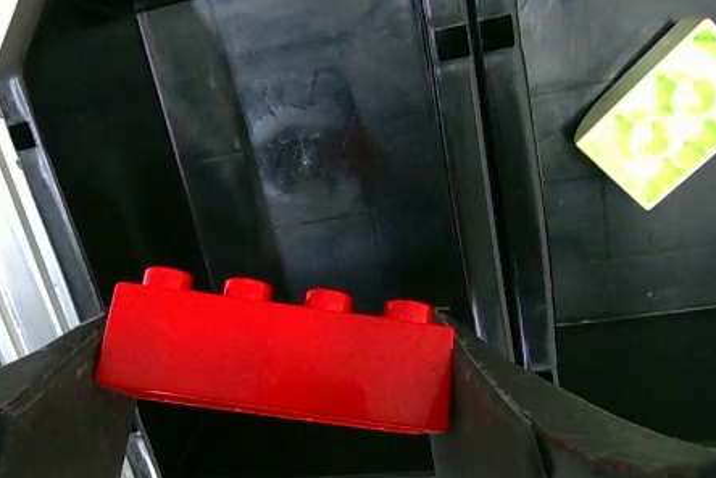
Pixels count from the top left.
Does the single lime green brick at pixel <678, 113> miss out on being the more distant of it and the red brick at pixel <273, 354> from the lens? No.
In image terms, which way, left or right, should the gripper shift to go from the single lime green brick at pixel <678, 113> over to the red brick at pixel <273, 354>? Left.
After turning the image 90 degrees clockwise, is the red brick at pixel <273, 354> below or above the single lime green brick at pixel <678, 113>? Above.
